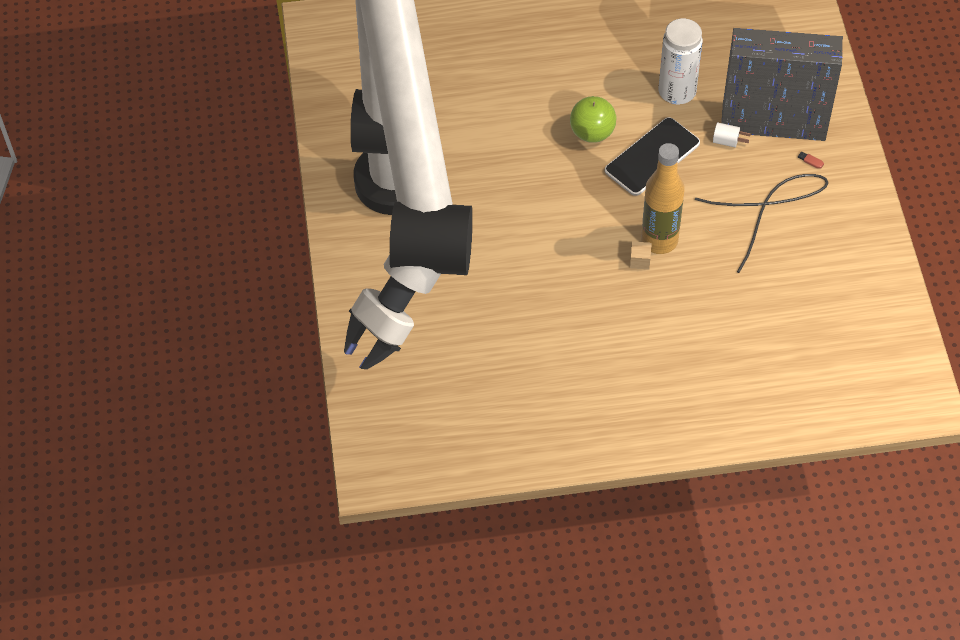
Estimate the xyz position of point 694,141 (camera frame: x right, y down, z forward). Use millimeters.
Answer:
(354, -294, 3214)

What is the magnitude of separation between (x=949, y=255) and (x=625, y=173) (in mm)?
1202

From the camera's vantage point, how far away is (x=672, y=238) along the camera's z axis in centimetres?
307.8

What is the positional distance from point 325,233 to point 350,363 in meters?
0.25

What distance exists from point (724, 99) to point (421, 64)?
647 mm

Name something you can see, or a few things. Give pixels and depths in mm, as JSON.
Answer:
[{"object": "cube", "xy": [640, 255], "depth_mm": 3068}, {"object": "phone", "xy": [646, 153], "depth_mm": 3203}]

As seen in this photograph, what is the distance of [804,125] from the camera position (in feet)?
10.47

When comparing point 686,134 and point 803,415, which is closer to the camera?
point 803,415

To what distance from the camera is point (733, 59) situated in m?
3.07

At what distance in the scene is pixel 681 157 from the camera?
10.491 ft

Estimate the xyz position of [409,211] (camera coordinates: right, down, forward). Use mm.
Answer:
(-99, -152, 2737)

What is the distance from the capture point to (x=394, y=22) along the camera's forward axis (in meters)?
2.76

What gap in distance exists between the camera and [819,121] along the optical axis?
125.11 inches

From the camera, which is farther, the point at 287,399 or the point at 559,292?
the point at 287,399

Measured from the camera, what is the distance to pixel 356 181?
3.15 metres

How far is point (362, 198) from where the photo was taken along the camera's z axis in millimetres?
3153

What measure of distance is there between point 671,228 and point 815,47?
0.37m
